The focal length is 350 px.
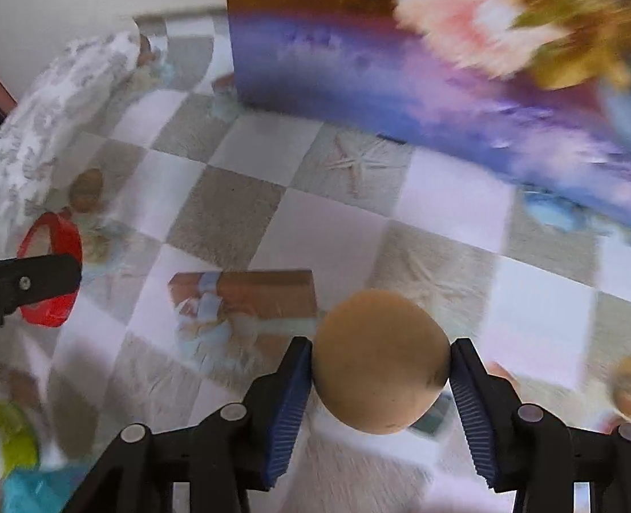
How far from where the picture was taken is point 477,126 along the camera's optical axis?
0.176m

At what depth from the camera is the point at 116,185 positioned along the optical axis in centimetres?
24.8

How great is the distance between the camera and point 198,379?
18.6cm

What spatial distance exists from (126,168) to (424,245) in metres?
0.236

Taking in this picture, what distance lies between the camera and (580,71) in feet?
0.389

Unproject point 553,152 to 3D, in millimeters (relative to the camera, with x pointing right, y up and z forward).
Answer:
(134, 61, 161)

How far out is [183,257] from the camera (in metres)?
0.214

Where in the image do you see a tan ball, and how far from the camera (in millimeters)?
(379, 359), 107 millimeters

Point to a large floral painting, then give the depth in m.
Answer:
[485,23], 0.128 m

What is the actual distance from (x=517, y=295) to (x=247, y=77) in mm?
226

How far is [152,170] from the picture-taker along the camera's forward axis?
245 millimetres

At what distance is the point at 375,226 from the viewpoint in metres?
0.197

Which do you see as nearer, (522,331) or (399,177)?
(522,331)

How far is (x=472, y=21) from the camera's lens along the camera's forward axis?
131 millimetres

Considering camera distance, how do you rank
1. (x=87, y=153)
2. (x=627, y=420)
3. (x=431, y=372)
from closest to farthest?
1. (x=431, y=372)
2. (x=627, y=420)
3. (x=87, y=153)

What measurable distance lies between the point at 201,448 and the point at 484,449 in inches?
2.65

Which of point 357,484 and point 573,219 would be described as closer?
point 357,484

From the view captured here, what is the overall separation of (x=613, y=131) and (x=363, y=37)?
0.492 feet

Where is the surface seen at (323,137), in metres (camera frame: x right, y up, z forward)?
(0.003, 0.079, 0.225)
